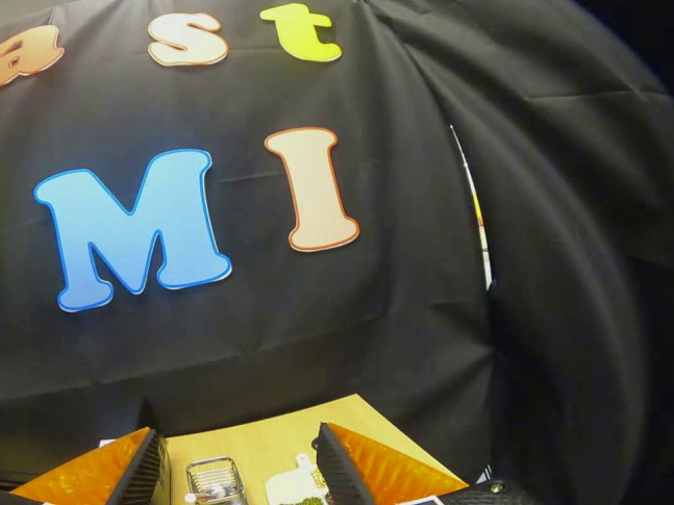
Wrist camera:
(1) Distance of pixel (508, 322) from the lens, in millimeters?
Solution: 749 millimeters
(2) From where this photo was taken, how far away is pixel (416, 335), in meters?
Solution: 0.774 meters
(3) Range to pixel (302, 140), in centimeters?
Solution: 70.0 centimeters
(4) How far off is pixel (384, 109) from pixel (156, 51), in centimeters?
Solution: 56.6 centimeters
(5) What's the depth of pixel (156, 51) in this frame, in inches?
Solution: 21.7 inches
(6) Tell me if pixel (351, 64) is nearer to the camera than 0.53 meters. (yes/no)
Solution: no
